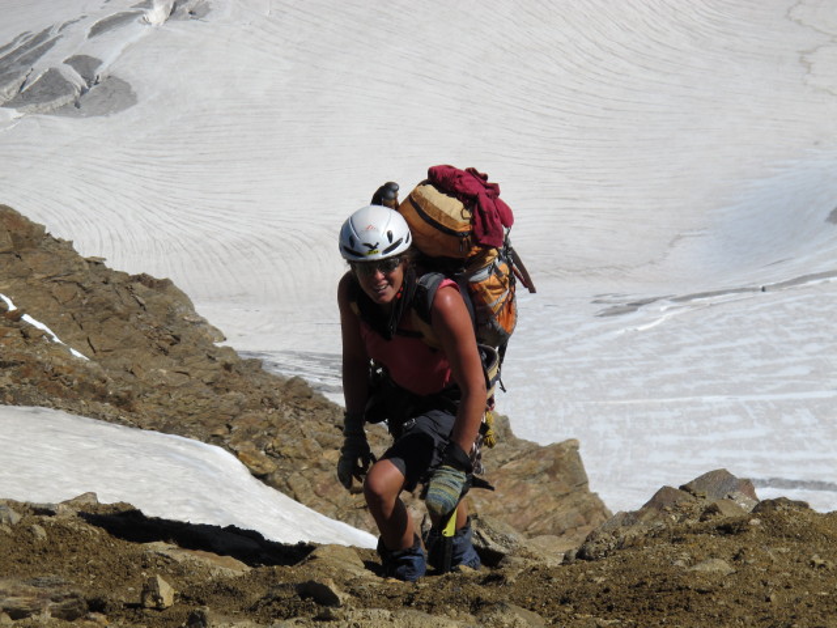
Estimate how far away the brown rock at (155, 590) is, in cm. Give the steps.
Opposite edges: (157, 575), (157, 609)
Actual span ≈ 15.0 cm
Span in the image = 609 - 575 = 34 px
Focal length ≈ 2370 px
Depth = focal length × actual span / span in the image = 2370 × 15.0 / 34 = 1045.6 cm
